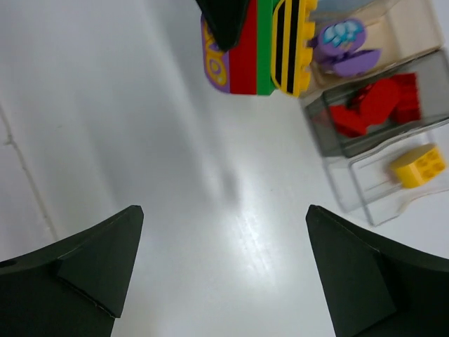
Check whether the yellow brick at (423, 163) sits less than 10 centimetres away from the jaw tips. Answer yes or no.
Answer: No
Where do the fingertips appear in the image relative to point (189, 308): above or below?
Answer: Above
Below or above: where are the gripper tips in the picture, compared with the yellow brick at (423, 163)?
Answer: Below
